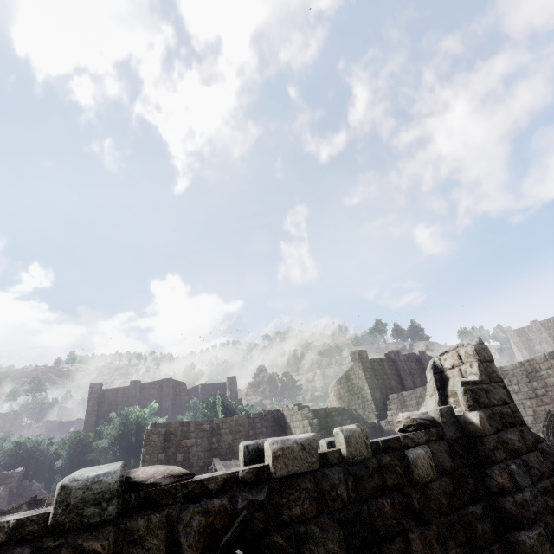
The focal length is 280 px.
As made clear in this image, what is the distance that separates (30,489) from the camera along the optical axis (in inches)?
858

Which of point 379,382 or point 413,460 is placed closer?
point 413,460

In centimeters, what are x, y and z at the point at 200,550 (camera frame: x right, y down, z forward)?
(-70, 249, 252)

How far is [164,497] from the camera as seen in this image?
2.61 m

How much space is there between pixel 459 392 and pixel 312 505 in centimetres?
320

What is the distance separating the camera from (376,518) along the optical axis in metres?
3.30

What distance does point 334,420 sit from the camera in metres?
24.5

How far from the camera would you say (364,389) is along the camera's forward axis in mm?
27797

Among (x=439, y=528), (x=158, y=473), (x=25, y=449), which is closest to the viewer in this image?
(x=158, y=473)

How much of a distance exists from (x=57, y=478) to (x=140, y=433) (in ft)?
24.1

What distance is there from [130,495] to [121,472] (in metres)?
0.23

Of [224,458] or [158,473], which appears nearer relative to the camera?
[158,473]

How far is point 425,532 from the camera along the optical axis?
3.45m

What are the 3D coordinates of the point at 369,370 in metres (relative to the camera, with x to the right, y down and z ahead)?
(9.47, 9.65, 28.47)

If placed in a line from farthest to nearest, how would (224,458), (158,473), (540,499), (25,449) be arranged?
(25,449) > (224,458) > (540,499) > (158,473)

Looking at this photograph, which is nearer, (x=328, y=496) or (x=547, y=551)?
(x=328, y=496)

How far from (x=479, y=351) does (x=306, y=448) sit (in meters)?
4.08

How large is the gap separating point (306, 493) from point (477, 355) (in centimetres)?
416

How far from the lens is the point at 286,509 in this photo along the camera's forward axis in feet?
9.67

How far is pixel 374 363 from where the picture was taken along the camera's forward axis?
29781 millimetres

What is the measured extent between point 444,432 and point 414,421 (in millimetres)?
489

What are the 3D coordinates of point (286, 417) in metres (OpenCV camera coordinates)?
(0.73, 11.33, 22.31)

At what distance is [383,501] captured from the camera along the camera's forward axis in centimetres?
343
